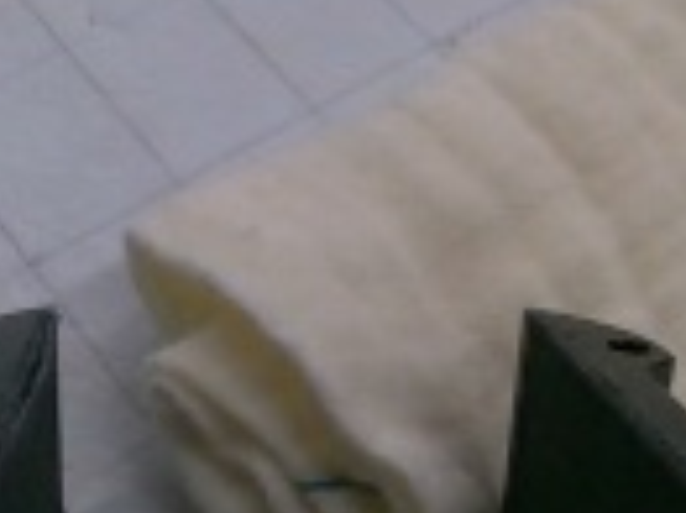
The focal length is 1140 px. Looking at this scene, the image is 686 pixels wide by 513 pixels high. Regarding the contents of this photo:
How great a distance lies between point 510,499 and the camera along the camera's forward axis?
9.4 cm

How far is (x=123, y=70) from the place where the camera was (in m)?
0.136

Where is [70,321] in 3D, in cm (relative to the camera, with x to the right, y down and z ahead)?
(-2.9, 0.7, 11.6)

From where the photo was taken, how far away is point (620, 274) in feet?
0.354

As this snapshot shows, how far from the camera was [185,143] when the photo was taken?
0.132 m

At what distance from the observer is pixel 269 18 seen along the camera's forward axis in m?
0.145

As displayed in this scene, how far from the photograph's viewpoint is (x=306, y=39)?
144 millimetres

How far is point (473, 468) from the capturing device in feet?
0.313

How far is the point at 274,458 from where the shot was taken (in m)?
0.093

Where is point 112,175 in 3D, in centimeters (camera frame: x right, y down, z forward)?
(-2.6, -0.9, 12.8)

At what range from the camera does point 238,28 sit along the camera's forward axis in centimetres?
14.3
